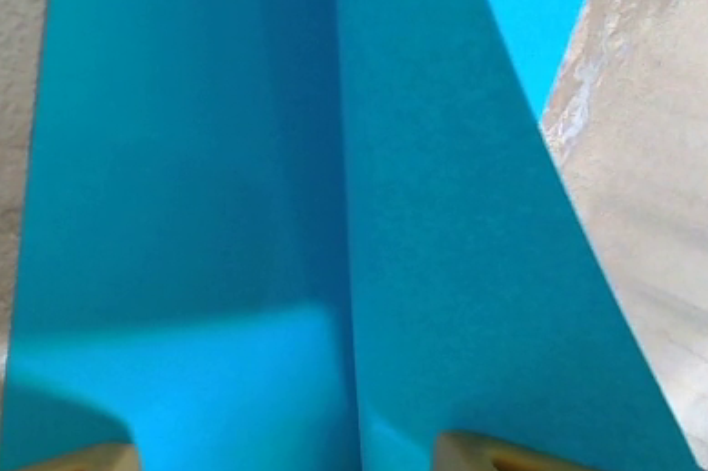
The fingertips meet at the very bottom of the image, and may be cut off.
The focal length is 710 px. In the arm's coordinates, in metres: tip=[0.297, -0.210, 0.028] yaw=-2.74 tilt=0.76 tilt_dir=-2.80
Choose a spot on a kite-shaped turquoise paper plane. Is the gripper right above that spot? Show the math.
Kite-shaped turquoise paper plane: pixel (306, 255)
Going straight down, the gripper lands at: (234, 427)
Gap right in the picture: about 0.014 m
Gap up in the picture: about 0.022 m
Picture right, in the arm's axes = (cos(yaw), sin(yaw)) = (cos(-2.74), sin(-2.74)) = (-0.920, -0.391)
Picture up, in the arm's axes = (-sin(yaw), cos(yaw)) = (0.391, -0.920)
Move = gap right * picture right + gap up * picture up = 0.014 * (-0.920, -0.391) + 0.022 * (0.391, -0.920) = (-0.004, -0.026) m
New position = tip + move = (0.297, -0.210) + (-0.004, -0.026) = (0.293, -0.236) m
Length of the move = sqrt((-0.004)^2 + (-0.026)^2) = 0.026 m
Lined up (within 0.02 m)? 0.026 >= 0.02, so no
